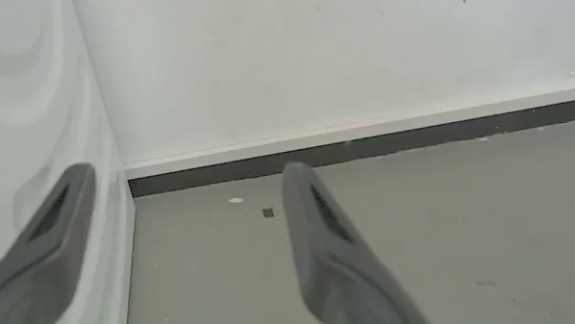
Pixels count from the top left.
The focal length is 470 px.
Question: What is the Euclidean distance between the surface at (342, 186) and the surface at (468, 47)?
Answer: 29.4cm.

Question: Determine the distance from the surface at (416, 286) to the surface at (35, 248).
Answer: 63.6cm.

Question: I want to know how far the surface at (320, 253) is from the camera.
Answer: 9.2cm.

Question: Depth reading at the surface at (342, 186)?
Answer: 83.1cm.

Question: What's the depth to the surface at (262, 131)?
Answer: 81.4cm.

Question: State how much farther from the camera the surface at (468, 47) is than the surface at (28, 52).
Answer: 41.9cm.

